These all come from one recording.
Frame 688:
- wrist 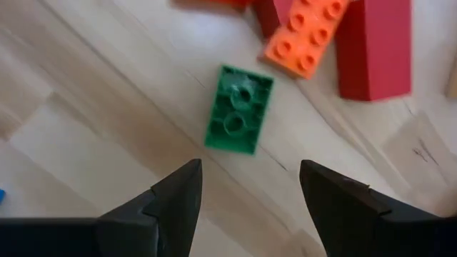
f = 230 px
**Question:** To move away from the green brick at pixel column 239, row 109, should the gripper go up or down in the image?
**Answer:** down

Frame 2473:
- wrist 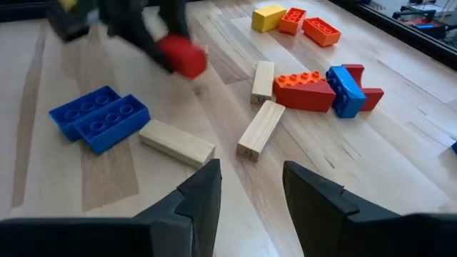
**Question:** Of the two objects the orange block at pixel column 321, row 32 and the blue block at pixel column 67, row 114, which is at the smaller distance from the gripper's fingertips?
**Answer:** the blue block

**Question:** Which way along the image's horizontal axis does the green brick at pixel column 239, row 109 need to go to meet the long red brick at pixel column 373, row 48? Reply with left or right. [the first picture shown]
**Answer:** right

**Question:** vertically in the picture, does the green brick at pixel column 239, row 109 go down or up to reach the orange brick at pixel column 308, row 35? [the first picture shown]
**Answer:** up

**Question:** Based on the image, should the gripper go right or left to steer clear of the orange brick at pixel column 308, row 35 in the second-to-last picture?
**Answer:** left

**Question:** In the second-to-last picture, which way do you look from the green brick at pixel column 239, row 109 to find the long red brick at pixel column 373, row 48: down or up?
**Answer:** up

